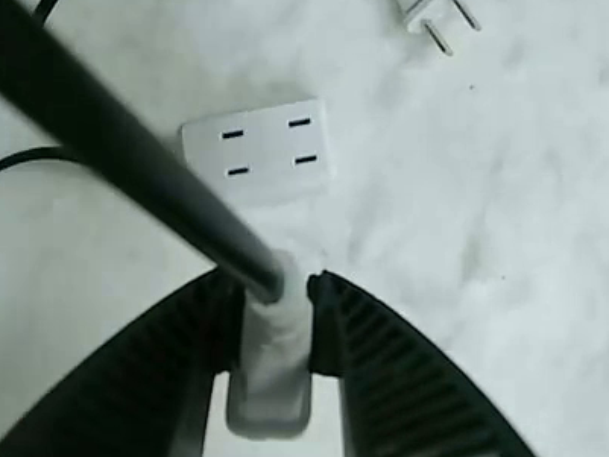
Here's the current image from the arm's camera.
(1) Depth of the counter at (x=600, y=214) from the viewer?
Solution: 238 mm
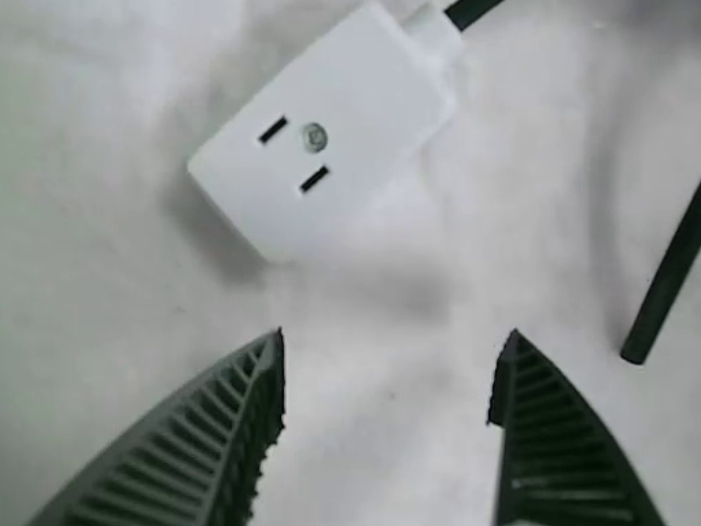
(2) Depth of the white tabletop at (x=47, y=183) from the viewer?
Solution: 122 mm
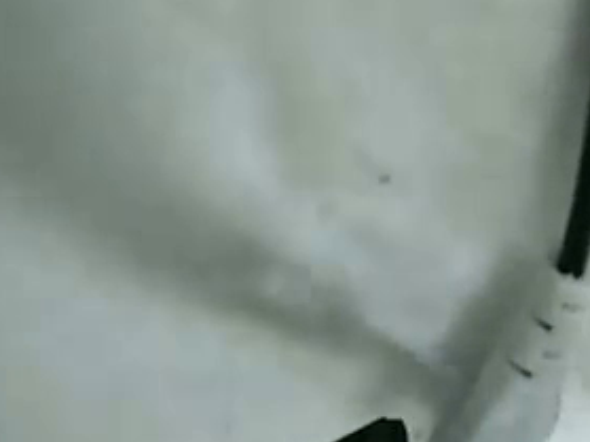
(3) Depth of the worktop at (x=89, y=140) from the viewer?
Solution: 121 mm
